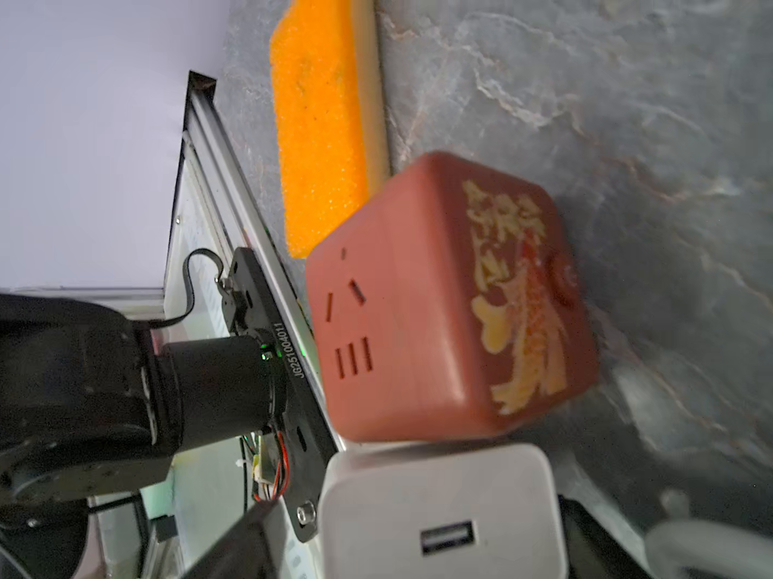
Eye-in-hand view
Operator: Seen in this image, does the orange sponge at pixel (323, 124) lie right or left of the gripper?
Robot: left
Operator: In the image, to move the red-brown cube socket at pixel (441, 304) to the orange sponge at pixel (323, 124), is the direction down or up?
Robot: up
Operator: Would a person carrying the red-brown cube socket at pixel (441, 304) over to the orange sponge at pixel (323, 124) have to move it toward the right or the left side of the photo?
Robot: left
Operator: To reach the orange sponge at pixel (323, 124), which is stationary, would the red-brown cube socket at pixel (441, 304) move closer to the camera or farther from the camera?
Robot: farther
